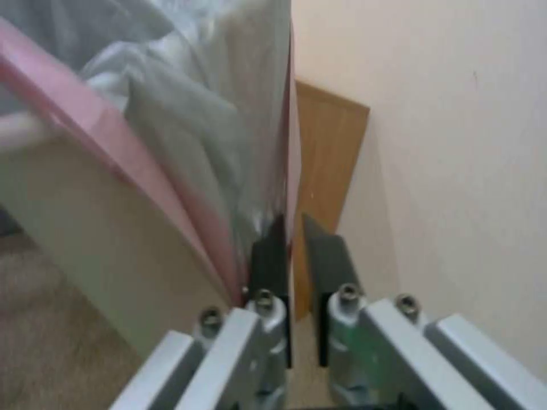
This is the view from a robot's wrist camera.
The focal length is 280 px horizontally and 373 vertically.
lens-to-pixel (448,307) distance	56.9 cm.
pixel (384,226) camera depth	64.4 cm.
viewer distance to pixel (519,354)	50.0 cm.
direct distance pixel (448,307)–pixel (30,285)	86.2 cm.
